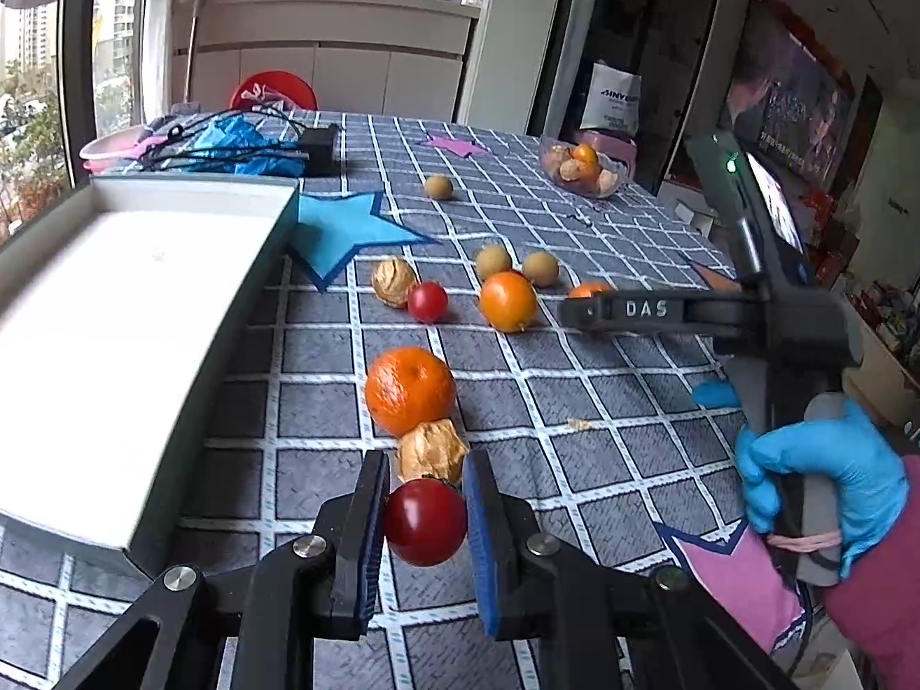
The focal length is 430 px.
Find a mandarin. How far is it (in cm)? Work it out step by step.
Pixel: (408, 387)
Edge pixels: (367, 404), (449, 370)
Span in pixels = √((449 − 367)² + (404 − 370)²) = 89 px
Actual span ≈ 3.7 cm
Distance = focal length × actual span / span in pixels = 430 × 3.7 / 89 = 17.9 cm
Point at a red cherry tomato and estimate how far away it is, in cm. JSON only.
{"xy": [424, 514], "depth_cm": 10.3}
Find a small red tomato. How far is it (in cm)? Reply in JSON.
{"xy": [428, 302], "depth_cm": 24.1}
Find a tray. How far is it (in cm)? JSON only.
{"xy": [54, 394], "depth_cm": 15.8}
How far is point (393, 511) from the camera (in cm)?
10.5
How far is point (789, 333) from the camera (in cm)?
12.6
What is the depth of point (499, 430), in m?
0.200
